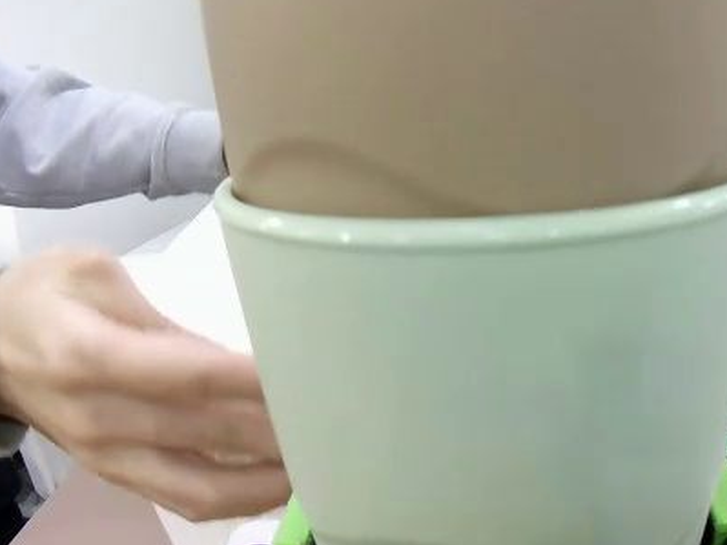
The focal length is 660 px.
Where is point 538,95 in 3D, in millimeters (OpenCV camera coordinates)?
(16, -16, 57)

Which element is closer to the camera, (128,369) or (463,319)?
(463,319)

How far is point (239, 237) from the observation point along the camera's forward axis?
7.5cm

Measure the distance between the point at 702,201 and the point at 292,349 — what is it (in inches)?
1.89

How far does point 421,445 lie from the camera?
0.234 feet

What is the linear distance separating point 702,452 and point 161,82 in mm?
3170

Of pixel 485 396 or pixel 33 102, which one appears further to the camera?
pixel 33 102

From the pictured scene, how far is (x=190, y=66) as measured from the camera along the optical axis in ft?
10.869

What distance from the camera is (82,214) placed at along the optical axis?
7.326ft

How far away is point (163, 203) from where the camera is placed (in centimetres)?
292.2

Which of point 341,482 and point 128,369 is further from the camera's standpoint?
point 128,369

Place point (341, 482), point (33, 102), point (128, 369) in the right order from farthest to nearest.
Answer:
point (33, 102) > point (128, 369) > point (341, 482)

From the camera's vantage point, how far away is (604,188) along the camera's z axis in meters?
0.060

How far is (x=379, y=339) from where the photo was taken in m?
0.068

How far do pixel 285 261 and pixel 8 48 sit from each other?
2.184m

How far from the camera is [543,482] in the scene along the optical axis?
7.0 cm

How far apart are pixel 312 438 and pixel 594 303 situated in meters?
0.039

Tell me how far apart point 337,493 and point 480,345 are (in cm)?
3.2

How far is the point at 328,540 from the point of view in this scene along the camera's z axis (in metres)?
0.090

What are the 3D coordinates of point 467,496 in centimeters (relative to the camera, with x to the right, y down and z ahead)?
(1.1, 2.6, 7.2)

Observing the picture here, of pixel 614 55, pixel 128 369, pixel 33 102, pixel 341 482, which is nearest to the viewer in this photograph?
pixel 614 55

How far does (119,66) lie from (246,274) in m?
2.791

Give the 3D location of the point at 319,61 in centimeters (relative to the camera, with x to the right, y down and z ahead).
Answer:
(-0.5, -2.0, 6.2)
